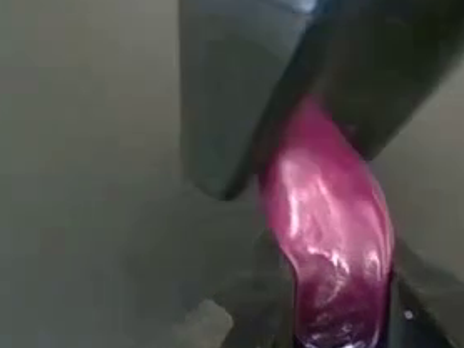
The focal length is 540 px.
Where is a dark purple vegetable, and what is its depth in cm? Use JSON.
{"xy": [326, 230], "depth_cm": 7.7}
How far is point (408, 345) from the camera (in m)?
0.072
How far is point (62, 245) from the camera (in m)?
0.139
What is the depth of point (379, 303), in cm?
8.4
